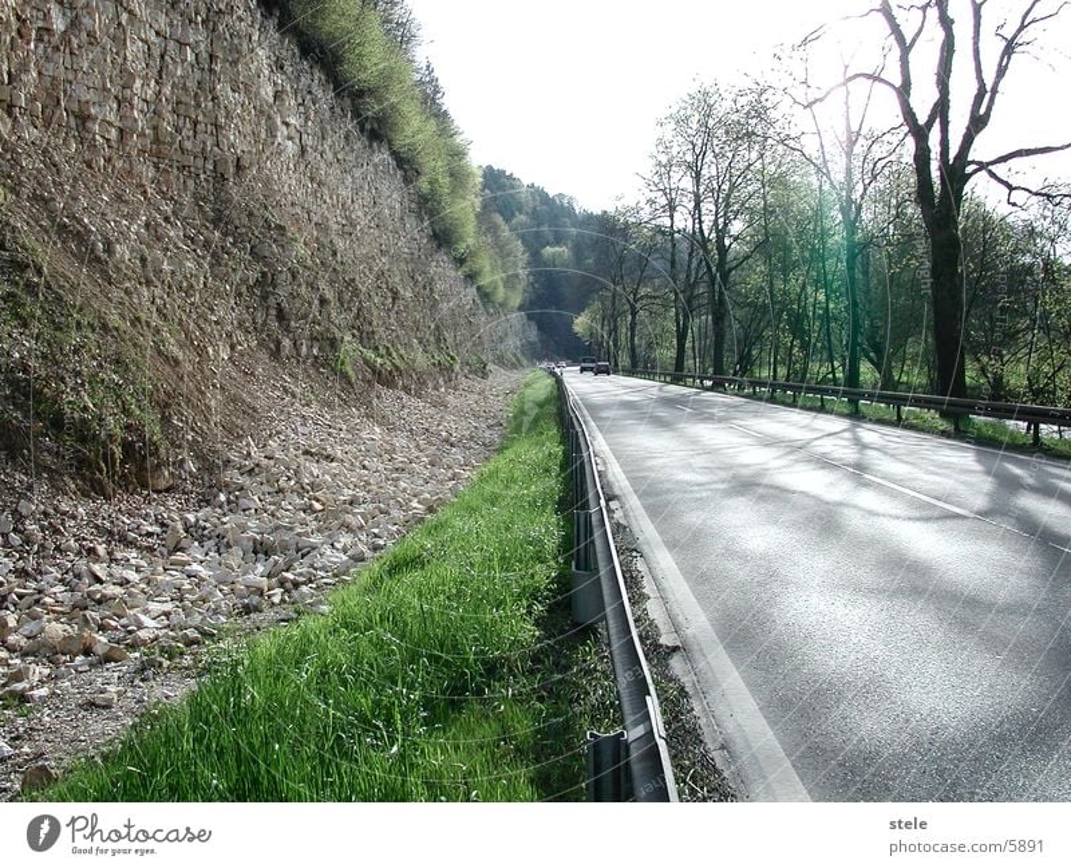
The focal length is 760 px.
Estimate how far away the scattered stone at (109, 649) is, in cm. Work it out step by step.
Edges: (91, 645), (127, 657)
Actual size ≈ 24.4 cm
Apparent size = √((127 − 91)² + (657 − 645)²) = 38 px
Depth = focal length × actual size / apparent size = 760 × 24.4 / 38 = 488.0 cm
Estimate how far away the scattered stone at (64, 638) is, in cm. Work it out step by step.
Edges: (41, 636), (81, 636)
Actual size ≈ 26.3 cm
Apparent size = 81 − 41 = 40 px
Depth = focal length × actual size / apparent size = 760 × 26.3 / 40 = 499.7 cm
